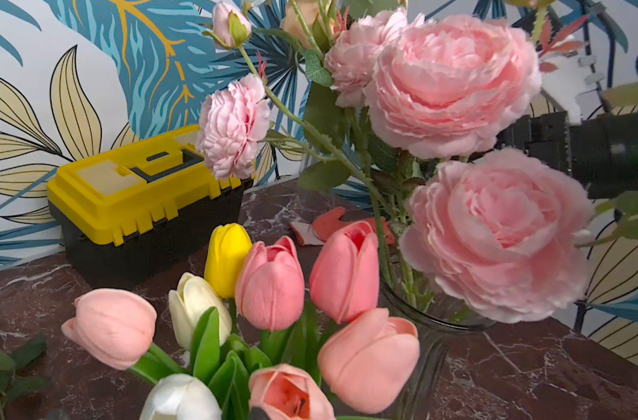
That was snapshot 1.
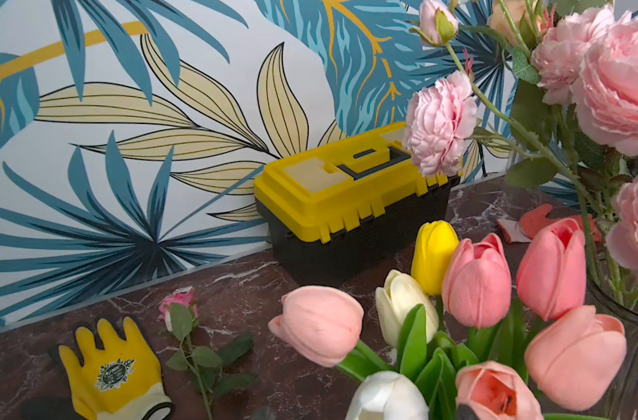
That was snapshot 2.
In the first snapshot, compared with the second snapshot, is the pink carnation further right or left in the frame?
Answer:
left
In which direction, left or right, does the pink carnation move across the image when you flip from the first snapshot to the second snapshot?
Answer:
right
